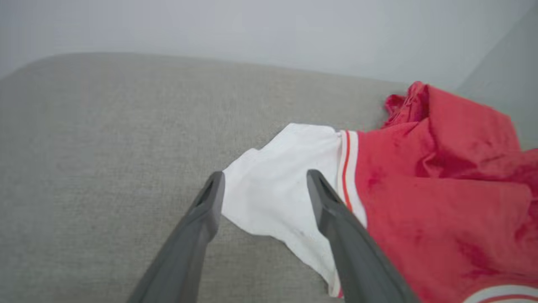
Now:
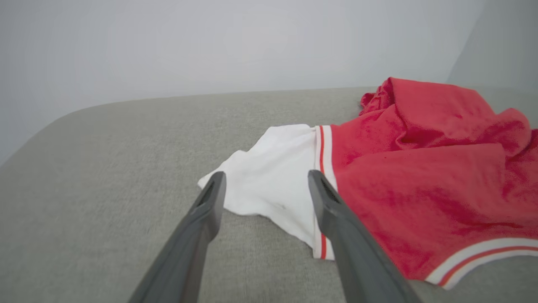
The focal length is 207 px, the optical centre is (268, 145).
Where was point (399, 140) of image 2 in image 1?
[427, 162]
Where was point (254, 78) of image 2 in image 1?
[265, 48]
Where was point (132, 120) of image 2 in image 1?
[120, 84]
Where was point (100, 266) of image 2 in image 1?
[82, 280]
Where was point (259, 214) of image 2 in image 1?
[272, 236]
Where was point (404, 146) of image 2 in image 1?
[431, 170]
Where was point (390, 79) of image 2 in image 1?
[427, 87]
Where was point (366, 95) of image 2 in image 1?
[393, 96]
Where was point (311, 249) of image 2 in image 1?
[326, 284]
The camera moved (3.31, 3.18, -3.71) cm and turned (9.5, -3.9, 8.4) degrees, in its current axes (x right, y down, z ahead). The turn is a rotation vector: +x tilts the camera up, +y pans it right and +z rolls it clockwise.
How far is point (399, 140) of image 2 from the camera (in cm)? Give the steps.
Match in image 1: (427, 162)
Lens distortion: small
Corrected for the turn = (427, 162) rotated by (-9.5, 3.9, -8.4) degrees = (457, 173)
Shift in x = 457 - 399 = 58 px
Pixels from centre = 457 - 268 = 189 px
Depth = (focal length * move right - pixels from centre * move ahead) / shift = (207 * 3.31 - 189 * (-3.71)) / 58 = (685.17 - (-701.19)) / 58 = 1386.36 / 58 = 23.9 cm
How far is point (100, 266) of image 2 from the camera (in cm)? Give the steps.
Match in image 1: (82, 280)
Lens distortion: too large to triangulate
Estimated depth: about 15.7 cm
